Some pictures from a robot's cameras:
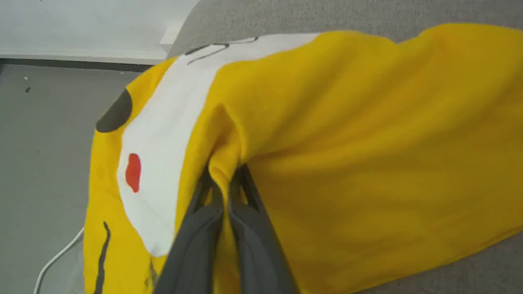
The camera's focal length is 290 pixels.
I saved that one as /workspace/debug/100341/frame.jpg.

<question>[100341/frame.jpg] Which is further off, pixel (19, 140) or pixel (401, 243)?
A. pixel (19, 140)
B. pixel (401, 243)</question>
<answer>A</answer>
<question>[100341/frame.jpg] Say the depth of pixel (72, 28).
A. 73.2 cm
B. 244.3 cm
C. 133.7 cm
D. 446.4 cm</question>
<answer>A</answer>
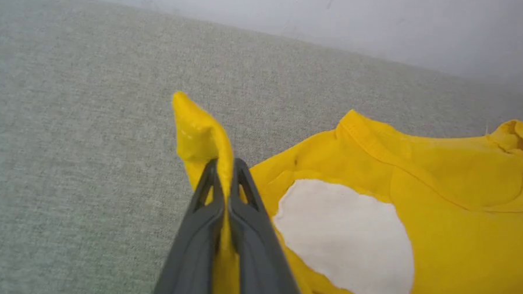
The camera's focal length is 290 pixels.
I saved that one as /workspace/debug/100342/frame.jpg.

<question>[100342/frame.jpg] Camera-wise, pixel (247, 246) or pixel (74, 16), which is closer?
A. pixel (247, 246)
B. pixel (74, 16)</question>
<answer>A</answer>
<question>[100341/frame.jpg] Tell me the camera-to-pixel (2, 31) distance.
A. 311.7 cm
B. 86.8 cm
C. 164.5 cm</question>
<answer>B</answer>
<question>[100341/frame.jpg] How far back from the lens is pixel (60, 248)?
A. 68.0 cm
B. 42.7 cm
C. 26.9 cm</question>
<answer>A</answer>
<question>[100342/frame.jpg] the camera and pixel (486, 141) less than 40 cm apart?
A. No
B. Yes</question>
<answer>B</answer>
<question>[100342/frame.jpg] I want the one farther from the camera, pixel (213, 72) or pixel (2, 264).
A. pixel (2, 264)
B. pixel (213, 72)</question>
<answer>B</answer>
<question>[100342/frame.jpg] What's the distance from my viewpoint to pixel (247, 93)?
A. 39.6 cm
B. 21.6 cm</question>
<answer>B</answer>
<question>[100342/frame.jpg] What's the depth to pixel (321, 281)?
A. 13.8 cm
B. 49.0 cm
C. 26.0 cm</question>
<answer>A</answer>
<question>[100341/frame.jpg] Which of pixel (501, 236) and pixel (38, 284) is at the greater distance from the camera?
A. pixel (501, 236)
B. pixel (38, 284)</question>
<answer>B</answer>
